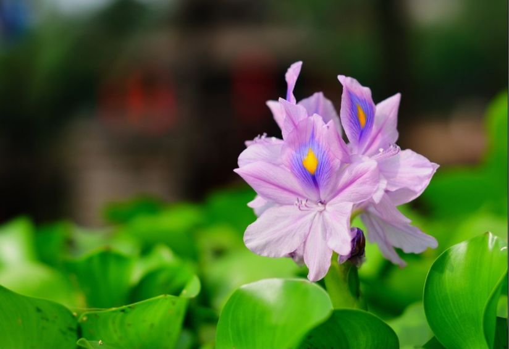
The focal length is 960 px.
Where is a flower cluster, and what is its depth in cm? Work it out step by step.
Position in the image: (333, 180)
Edges: (309, 278), (364, 88)
Size in the image = √((364 - 309)² + (278 - 88)²) = 198 px
True size ≈ 9.3 cm
Distance = focal length × true size / size in the image = 960 × 9.3 / 198 = 45.1 cm
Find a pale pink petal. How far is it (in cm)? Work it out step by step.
Position in the image: (320, 150)
Edges: (303, 119), (322, 197)
Size in the image = √((322 - 303)² + (197 - 119)²) = 80 px
True size ≈ 3.8 cm
Distance = focal length × true size / size in the image = 960 × 3.8 / 80 = 45.6 cm
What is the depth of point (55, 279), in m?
0.62
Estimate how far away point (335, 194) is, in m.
0.45
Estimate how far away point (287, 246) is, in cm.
44.2
